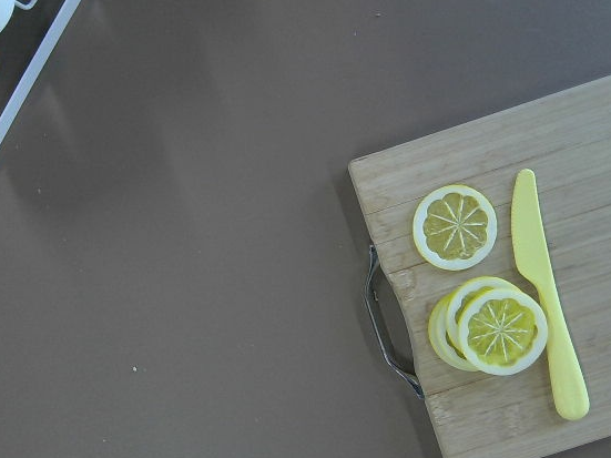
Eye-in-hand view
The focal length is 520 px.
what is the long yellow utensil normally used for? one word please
cutting
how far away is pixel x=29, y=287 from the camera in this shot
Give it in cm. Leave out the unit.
38.2
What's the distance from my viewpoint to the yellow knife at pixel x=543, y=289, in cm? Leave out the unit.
35.6
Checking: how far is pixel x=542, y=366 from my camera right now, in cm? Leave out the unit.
35.8
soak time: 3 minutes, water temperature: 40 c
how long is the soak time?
the soak time is 3 minutes.
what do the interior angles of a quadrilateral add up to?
they add up to 360 degrees.
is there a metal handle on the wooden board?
yes, there is
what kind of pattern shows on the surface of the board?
it has a light wood grain running in strips along it.
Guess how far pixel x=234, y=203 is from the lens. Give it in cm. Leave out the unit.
38.1
